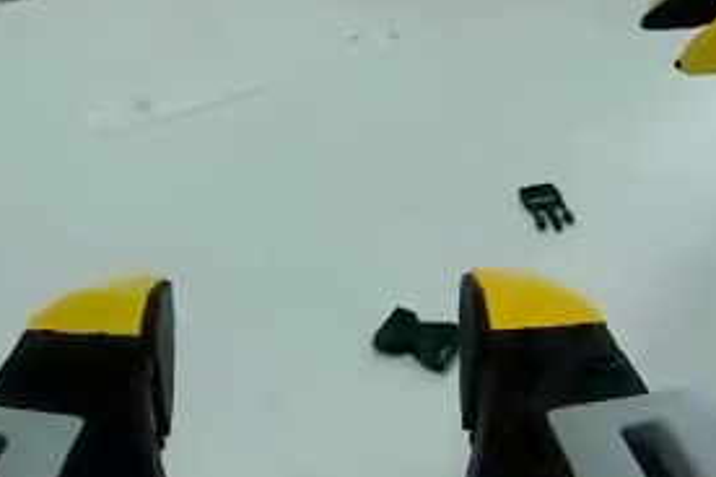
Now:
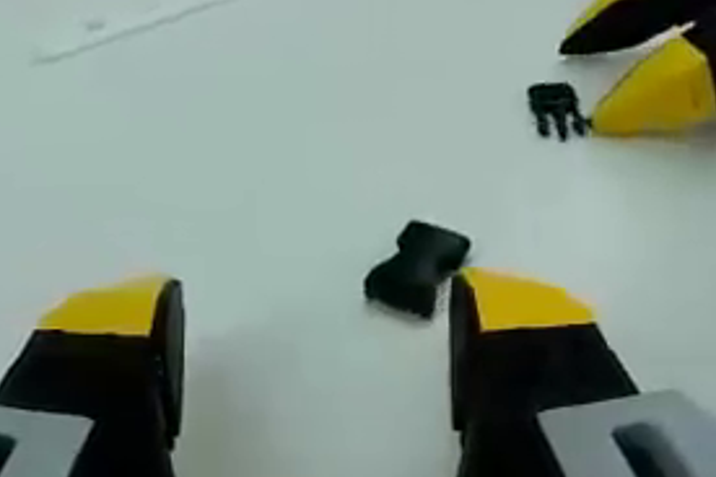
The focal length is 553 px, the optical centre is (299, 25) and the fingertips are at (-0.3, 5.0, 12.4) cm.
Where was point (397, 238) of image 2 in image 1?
[389, 318]
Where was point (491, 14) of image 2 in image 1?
[498, 110]
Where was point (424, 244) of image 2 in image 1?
[418, 330]
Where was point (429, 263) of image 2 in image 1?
[428, 339]
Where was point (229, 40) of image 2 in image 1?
[261, 127]
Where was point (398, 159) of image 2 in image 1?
[407, 241]
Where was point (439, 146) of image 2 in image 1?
[444, 230]
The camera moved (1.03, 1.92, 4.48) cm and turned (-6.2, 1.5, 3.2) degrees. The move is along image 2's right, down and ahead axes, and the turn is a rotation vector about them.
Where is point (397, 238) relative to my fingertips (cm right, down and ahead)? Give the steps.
Same point in image 1: (389, 318)
Lens distortion: too large to triangulate
Depth by eye ≈ 14.4 cm
Right of the camera ≈ 2.7 cm
Down from the camera ≈ 5.9 cm
Offset = (right, down, depth) − fingertips = (2.7, 5.9, 14.4) − (-0.3, 5.0, 12.4) = (3.0, 0.9, 2.0) cm
Would the fingertips close on that exact spot? no
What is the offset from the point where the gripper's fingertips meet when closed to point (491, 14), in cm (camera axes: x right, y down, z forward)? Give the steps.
Same point in image 1: (498, 110)
Lens distortion: too large to triangulate
Depth by eye ≈ 29.0 cm
Right of the camera ≈ 10.5 cm
Down from the camera ≈ -0.6 cm
Offset = (right, down, depth) − fingertips = (10.5, -0.6, 29.0) − (-0.3, 5.0, 12.4) = (10.8, -5.6, 16.6) cm
Would the fingertips close on that exact spot? no
